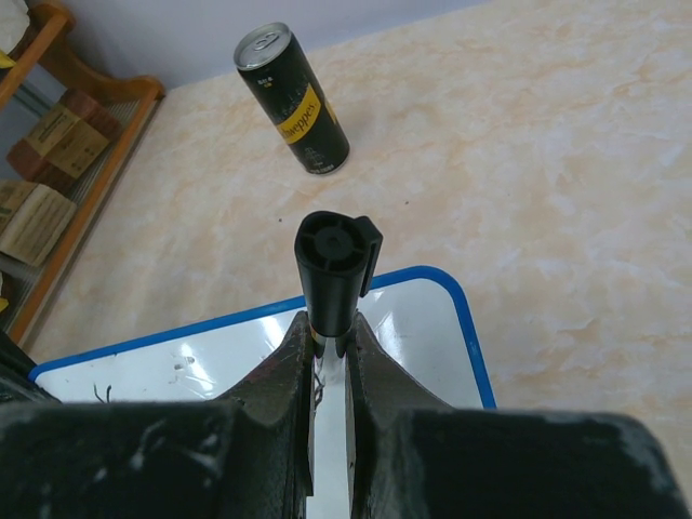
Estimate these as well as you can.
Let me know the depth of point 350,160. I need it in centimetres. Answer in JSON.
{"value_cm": 45.7}

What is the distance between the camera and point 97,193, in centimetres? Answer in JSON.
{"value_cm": 58.9}

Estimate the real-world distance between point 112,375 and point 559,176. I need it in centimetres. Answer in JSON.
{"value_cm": 36.9}

